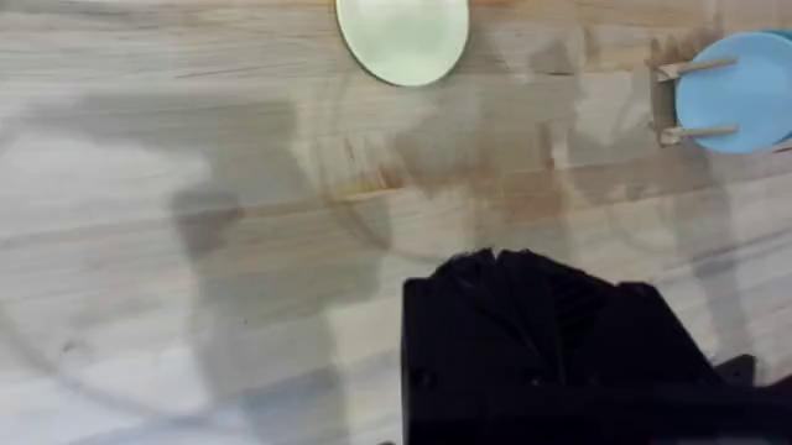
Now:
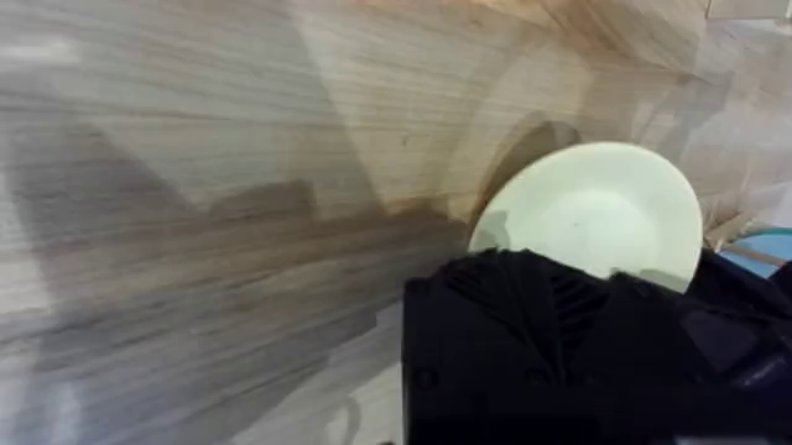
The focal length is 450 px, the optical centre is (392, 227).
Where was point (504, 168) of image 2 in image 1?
out of view
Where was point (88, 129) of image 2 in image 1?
out of view
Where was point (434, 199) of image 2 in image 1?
out of view
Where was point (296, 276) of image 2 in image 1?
[220, 17]
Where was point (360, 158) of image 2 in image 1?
out of view
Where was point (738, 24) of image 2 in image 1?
out of view
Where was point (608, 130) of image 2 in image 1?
out of view
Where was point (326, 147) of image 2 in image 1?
out of view
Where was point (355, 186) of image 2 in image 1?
out of view
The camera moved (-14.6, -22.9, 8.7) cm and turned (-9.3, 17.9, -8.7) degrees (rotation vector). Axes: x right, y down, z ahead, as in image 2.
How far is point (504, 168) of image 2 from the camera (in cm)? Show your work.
Same point in image 1: out of view, so can't triangulate
Depth by eye: about 20.3 cm
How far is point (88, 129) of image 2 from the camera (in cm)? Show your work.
Same point in image 1: out of view, so can't triangulate
Depth by eye: about 10.0 cm
